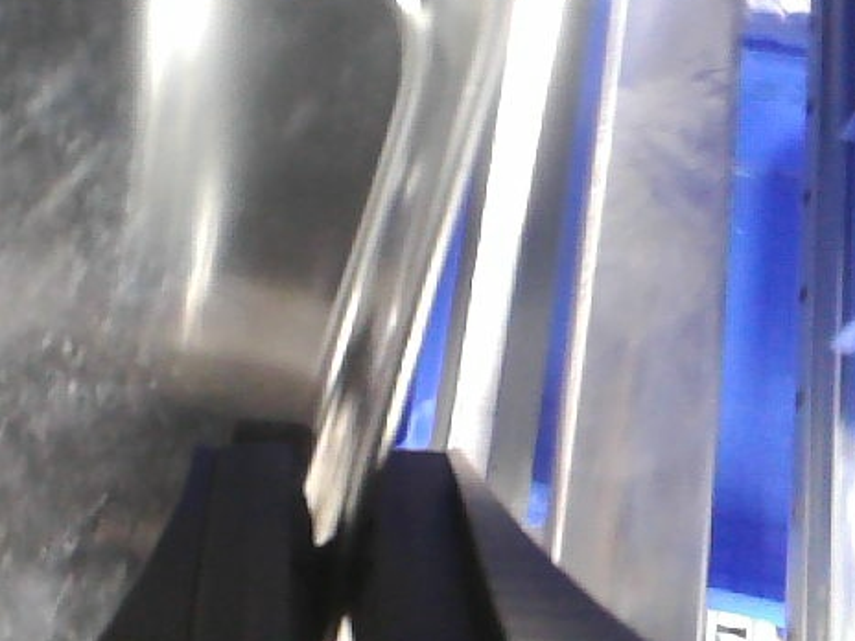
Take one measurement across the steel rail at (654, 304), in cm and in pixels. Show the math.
Real span ≈ 3.9 cm
Edges: (577, 299), (722, 309)
Span in the image = sqrt((722 - 577)^2 + (309 - 299)^2) = 145 px
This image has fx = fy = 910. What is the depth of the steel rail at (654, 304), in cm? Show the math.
Distance from the camera = focal length * real span / span in the image = 910 * 3.9 / 145 = 24.5 cm
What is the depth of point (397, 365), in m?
0.133
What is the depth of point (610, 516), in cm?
23.7
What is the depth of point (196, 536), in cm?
9.4
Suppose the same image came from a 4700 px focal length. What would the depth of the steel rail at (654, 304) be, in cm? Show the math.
Distance from the camera = focal length * real span / span in the image = 4700 * 3.9 / 145 = 126.4 cm
